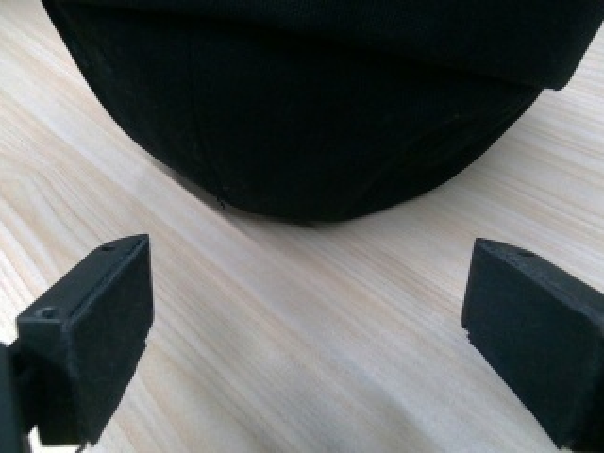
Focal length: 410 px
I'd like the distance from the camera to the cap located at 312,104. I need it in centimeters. Estimated at 10.7cm.
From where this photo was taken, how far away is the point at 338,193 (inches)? Its depth is about 5.4in.
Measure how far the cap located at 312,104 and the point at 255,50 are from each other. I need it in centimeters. Estimated: 2.0cm.
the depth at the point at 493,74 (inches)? 4.2in or so.
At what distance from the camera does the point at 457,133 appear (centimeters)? Approximately 13.1cm.
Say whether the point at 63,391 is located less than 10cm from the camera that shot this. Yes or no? yes
